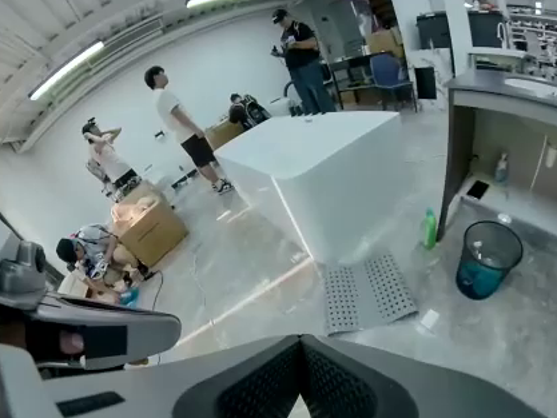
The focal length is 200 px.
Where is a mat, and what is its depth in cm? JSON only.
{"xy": [365, 291], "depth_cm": 92.9}
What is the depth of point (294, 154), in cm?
91.1
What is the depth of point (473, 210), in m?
0.990
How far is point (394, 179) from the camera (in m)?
1.095
